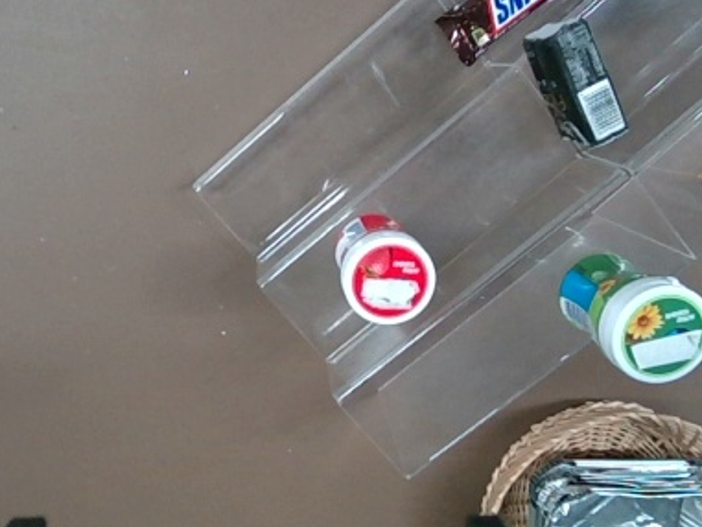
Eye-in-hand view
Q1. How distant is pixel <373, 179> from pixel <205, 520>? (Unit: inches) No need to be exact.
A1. 13 inches

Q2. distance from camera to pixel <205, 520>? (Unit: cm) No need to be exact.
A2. 64 centimetres

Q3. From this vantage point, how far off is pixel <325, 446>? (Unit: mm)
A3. 635 millimetres

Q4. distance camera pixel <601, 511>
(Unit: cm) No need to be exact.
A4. 61 centimetres

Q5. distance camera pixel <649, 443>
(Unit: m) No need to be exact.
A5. 0.64 metres

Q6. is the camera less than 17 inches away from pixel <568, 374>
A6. no

